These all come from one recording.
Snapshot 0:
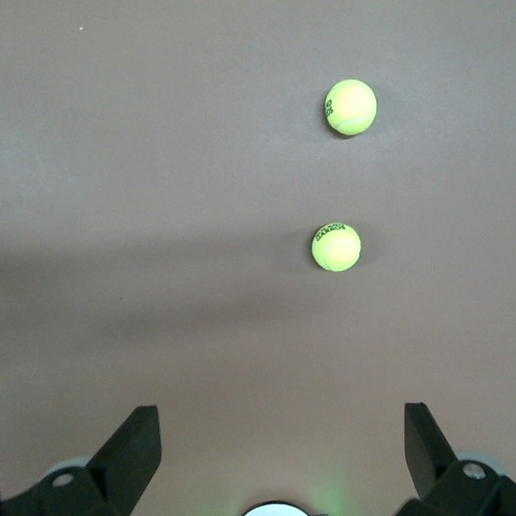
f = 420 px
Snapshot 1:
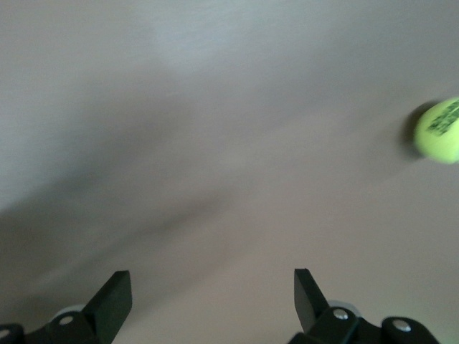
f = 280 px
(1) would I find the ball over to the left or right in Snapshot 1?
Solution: right
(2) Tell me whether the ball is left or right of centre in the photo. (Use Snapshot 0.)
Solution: right
